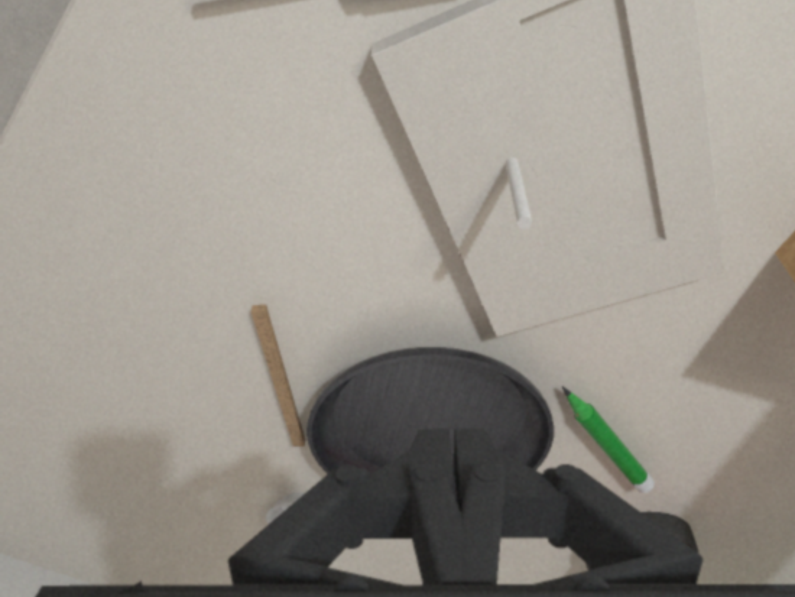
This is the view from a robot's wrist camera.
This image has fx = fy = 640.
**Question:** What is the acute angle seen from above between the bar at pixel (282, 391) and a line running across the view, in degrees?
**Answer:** 85°.

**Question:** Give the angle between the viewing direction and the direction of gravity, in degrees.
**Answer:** 40°.

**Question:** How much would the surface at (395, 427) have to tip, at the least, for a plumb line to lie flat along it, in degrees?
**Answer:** 90°.

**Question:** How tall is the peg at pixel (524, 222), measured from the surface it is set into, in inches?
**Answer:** 1.9 inches.

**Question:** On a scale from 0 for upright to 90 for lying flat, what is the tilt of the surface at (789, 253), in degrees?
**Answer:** 0°.

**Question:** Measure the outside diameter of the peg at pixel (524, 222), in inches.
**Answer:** 0.2 inches.

